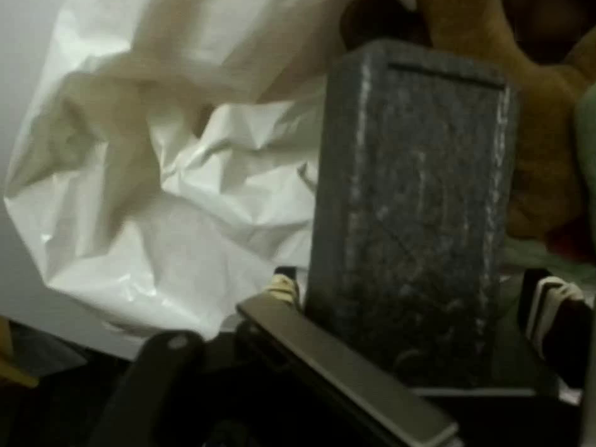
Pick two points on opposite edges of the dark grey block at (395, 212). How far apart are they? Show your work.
True size ≈ 5.4 cm
Edges: (315, 204), (504, 223)
Apparent size = sqrt((504 - 315)^2 + (223 - 204)^2) = 190 px
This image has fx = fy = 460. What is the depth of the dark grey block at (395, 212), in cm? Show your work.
Distance from the camera = focal length * true size / apparent size = 460 * 5.4 / 190 = 13.1 cm
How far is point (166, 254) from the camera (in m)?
0.177
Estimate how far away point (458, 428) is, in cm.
7.1
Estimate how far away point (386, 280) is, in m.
0.123
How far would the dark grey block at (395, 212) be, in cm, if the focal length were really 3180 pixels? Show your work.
Distance from the camera = focal length * true size / apparent size = 3180 * 5.4 / 190 = 90.4 cm
